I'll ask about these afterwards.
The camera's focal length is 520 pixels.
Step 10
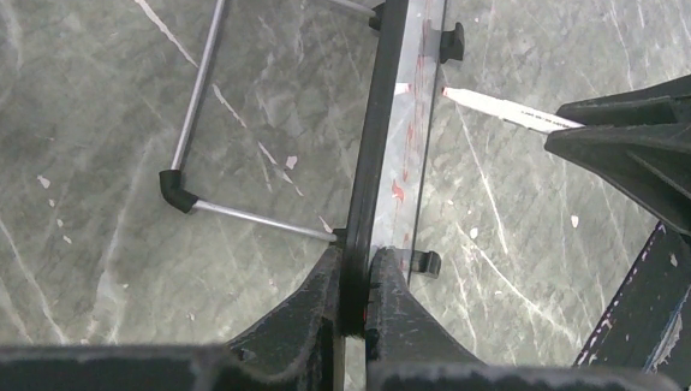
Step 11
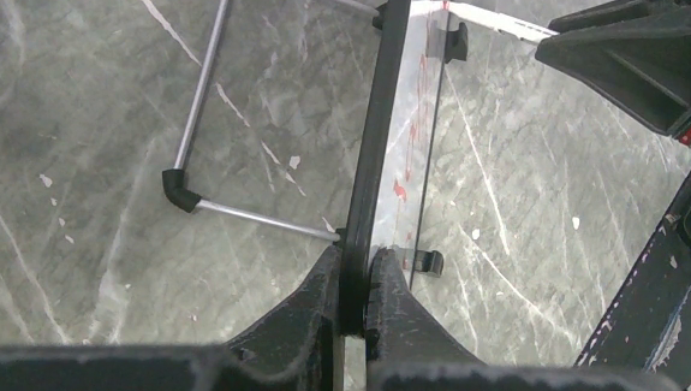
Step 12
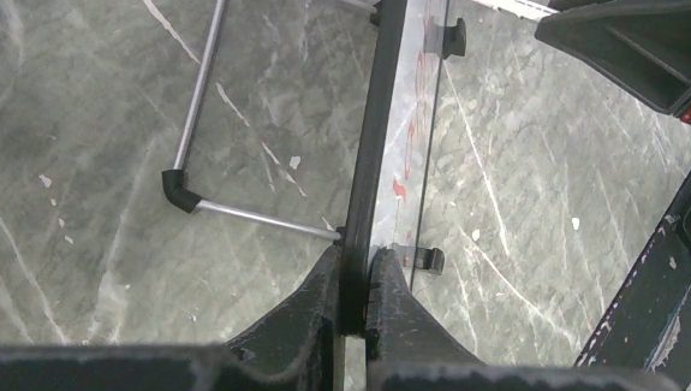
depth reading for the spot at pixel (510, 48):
0.414 m.
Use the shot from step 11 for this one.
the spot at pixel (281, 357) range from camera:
0.075 m.
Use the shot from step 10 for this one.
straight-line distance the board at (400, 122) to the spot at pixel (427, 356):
0.095 m.
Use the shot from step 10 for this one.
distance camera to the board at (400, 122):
0.159 m.
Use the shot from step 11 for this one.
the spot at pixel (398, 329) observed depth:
0.089 m.
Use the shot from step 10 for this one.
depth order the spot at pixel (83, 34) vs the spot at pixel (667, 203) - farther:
The spot at pixel (83, 34).
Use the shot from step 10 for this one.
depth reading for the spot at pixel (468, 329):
0.349 m.
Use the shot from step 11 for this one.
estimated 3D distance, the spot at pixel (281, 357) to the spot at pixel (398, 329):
0.023 m.
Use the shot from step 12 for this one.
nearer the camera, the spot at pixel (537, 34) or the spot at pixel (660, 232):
The spot at pixel (537, 34).
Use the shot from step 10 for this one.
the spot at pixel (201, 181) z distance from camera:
0.291 m.
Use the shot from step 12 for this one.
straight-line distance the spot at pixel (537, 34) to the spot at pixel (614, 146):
0.234 m.
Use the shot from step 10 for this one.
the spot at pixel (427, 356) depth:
0.076 m.
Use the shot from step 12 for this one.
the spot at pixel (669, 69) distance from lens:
0.239 m.
